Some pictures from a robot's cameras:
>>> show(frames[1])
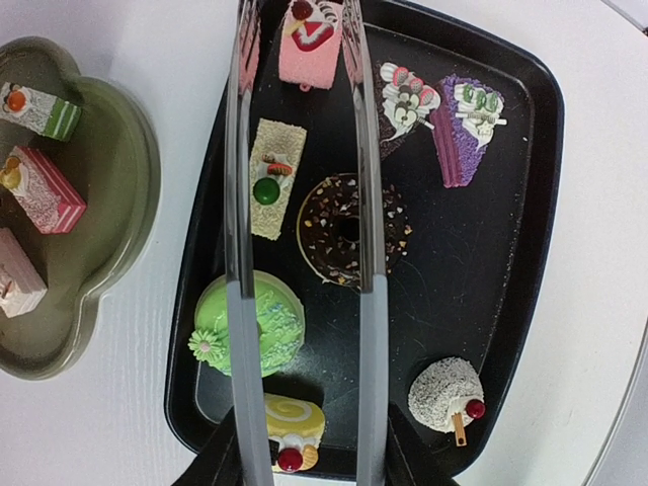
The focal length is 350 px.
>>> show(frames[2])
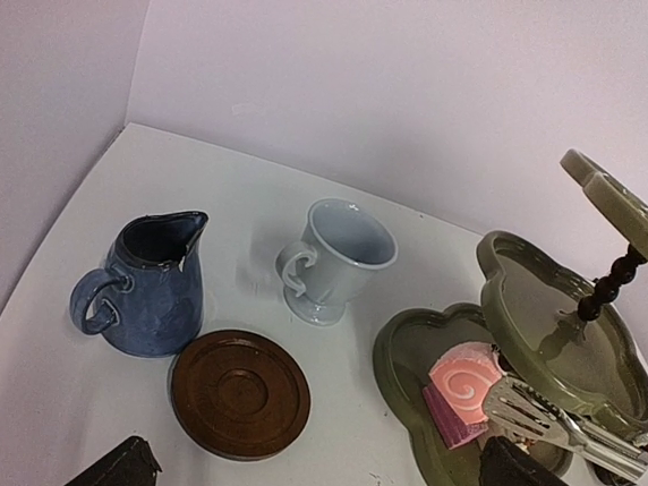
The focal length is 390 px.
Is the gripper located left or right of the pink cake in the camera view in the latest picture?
left
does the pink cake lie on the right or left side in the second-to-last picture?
left
